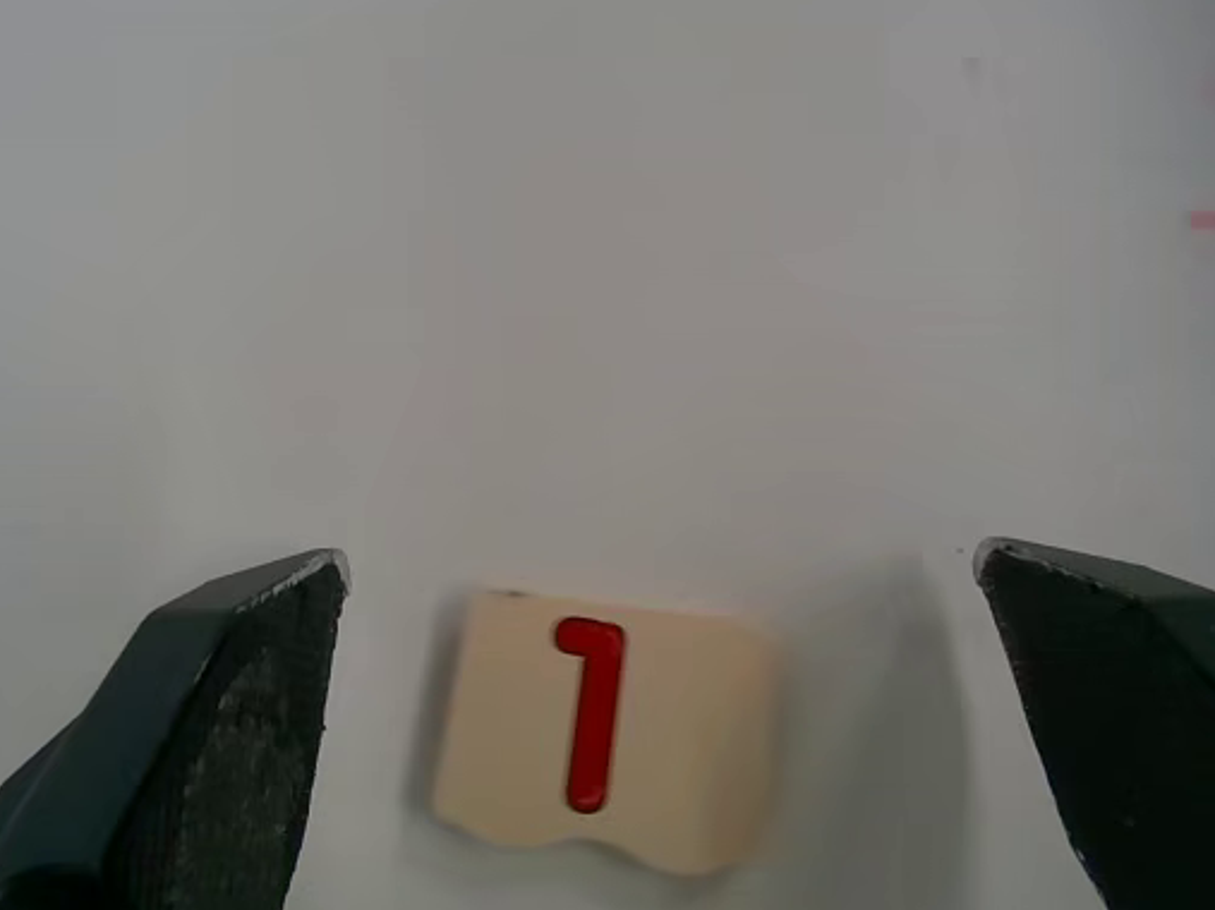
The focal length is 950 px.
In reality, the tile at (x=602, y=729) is 1 inch wide.
